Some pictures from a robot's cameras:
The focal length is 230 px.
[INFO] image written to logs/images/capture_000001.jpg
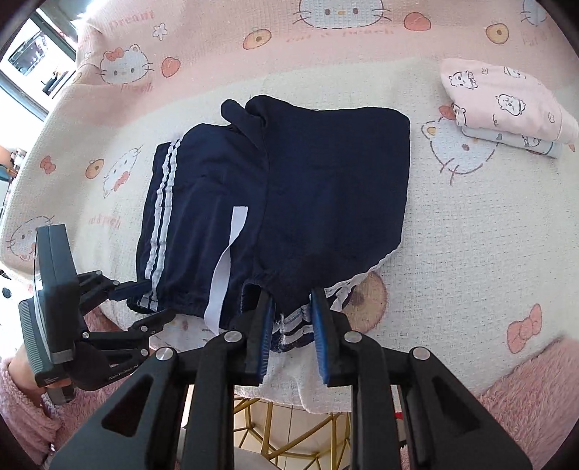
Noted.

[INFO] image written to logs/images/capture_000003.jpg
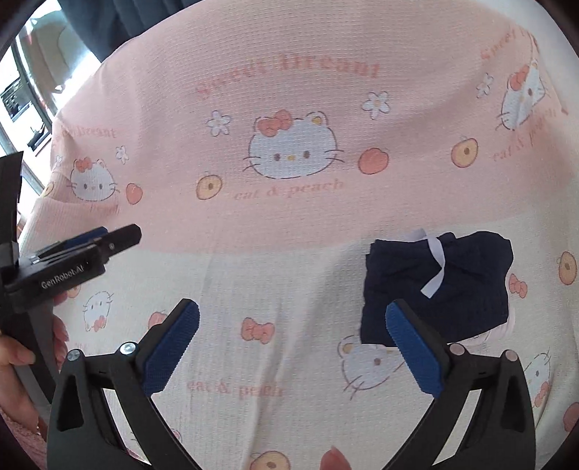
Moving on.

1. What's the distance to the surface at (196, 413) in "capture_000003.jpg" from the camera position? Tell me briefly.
Maybe 27.3 centimeters.
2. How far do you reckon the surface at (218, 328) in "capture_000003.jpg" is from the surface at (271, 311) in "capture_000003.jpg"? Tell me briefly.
Somewhere around 10.2 centimeters.
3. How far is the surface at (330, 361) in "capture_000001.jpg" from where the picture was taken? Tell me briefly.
Estimated at 6.8 centimeters.
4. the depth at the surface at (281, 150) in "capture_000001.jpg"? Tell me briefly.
Close to 24.7 centimeters.
